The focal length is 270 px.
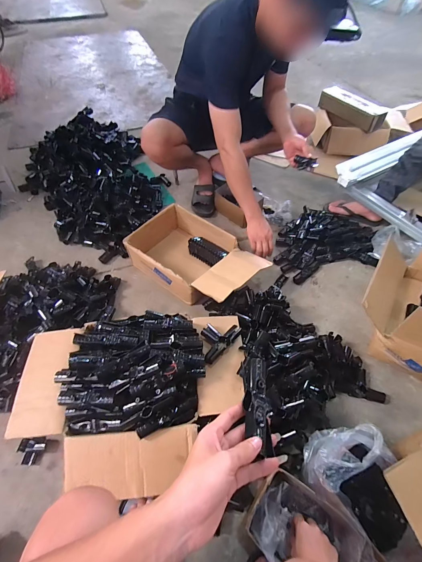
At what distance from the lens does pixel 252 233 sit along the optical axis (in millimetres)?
991

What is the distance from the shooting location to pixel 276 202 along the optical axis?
1.276 metres

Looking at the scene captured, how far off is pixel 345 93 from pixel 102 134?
4.331 ft

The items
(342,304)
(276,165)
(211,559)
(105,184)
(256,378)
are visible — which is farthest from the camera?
(276,165)

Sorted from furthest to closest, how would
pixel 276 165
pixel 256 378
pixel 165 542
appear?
pixel 276 165 > pixel 256 378 > pixel 165 542

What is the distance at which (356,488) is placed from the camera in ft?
2.146

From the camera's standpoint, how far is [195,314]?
0.950m

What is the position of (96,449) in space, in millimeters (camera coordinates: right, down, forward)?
(-259, 379, 607)

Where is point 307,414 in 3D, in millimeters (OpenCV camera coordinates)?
(235, 326, 659)

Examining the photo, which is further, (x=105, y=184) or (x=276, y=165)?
(x=276, y=165)

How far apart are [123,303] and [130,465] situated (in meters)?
0.519

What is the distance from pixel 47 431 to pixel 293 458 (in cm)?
59.3

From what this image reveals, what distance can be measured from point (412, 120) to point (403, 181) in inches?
28.48

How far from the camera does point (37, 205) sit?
1.287 m

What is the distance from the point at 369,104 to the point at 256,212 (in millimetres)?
986

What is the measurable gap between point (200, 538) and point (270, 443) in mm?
133

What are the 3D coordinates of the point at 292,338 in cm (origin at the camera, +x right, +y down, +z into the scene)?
(22.7, 16.0, 75.0)

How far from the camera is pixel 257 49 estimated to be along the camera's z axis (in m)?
0.875

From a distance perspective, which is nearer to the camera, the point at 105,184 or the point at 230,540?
the point at 230,540

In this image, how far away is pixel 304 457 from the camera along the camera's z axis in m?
0.660

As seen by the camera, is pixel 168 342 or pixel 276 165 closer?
pixel 168 342

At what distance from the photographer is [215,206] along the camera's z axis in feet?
4.045

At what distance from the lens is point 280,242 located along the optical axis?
1136 millimetres
